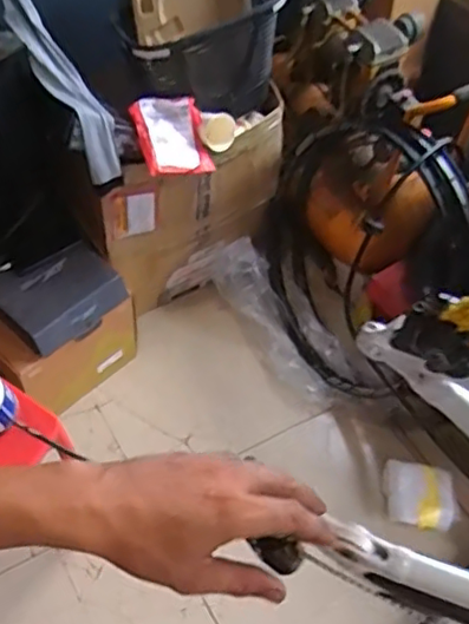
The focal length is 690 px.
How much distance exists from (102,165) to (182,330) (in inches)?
22.42

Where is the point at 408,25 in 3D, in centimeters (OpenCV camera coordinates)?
(36.1, -59.9, 157.4)

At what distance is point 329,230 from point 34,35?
2.614 feet

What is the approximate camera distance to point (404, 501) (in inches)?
57.88

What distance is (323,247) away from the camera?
182.1cm

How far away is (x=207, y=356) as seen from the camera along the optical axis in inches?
68.98

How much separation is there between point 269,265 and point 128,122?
57.9 centimetres

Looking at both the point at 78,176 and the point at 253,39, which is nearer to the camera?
the point at 253,39

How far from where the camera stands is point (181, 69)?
135.2 cm

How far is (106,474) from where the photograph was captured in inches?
15.83

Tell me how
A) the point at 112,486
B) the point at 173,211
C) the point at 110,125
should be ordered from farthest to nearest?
1. the point at 173,211
2. the point at 110,125
3. the point at 112,486

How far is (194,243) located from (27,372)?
0.50 meters

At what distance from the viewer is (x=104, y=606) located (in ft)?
4.23

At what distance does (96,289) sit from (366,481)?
76.2 cm

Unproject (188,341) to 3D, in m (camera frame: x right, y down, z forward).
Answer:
(-0.118, 0.077, 1.764)

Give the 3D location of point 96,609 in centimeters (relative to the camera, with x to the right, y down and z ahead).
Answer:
(-26.9, 58.3, 128.8)

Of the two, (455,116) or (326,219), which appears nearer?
(455,116)

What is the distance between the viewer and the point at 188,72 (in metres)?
1.37

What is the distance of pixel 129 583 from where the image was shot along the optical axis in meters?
1.31

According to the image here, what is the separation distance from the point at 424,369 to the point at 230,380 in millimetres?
1141

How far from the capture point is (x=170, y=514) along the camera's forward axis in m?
0.38

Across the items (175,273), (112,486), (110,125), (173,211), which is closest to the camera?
(112,486)
